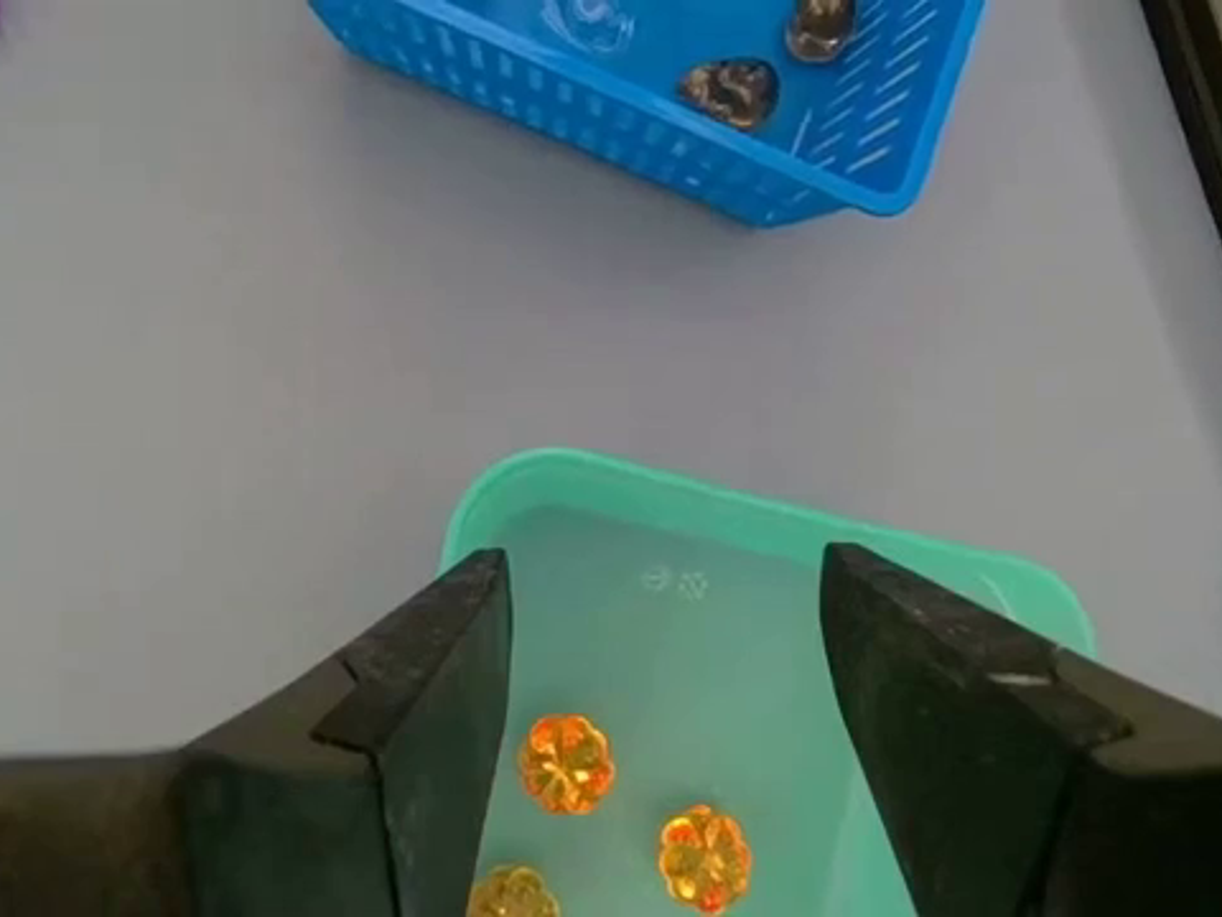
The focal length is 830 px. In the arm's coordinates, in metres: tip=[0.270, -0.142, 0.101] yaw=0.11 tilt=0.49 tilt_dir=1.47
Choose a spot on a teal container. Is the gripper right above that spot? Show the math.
Teal container: pixel (665, 564)
Going straight down, the gripper lands at: (583, 583)
Gap right in the image ≈ 0.022 m
Gap up in the image ≈ 0.005 m
Image right, in the arm's axes = (cos(yaw), sin(yaw)) = (cos(0.11), sin(0.11)) = (0.994, 0.110)
Image up, in the arm's axes = (-sin(yaw), cos(yaw)) = (-0.110, 0.994)
Move = gap right × image right + gap up × image up = 0.022 × (0.994, 0.110) + 0.005 × (-0.110, 0.994) = (0.021, 0.007) m
New position = tip + move = (0.270, -0.142) + (0.021, 0.007) = (0.291, -0.135) m
Distance to move = √(0.021² + 0.007²) = 0.022 m
Lined up (within 0.02 m)? 0.022 ≥ 0.02, so no
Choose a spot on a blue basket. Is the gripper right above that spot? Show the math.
Blue basket: pixel (574, 64)
Going straight down, the gripper lands at: (583, 583)
Gap right in the image ≈ -0.008 m
Gap up in the image ≈ 0.103 m
Image right, in the arm's axes = (cos(yaw), sin(yaw)) = (cos(0.11), sin(0.11)) = (0.994, 0.110)
Image up, in the arm's axes = (-sin(yaw), cos(yaw)) = (-0.110, 0.994)
Move = gap right × image right + gap up × image up = -0.008 × (0.994, 0.110) + 0.103 × (-0.110, 0.994) = (-0.019, 0.102) m
New position = tip + move = (0.270, -0.142) + (-0.019, 0.102) = (0.251, -0.040) m
Distance to move = √((-0.019)² + 0.102²) = 0.104 m
Lined up (within 0.02 m)? 0.104 ≥ 0.02, so no
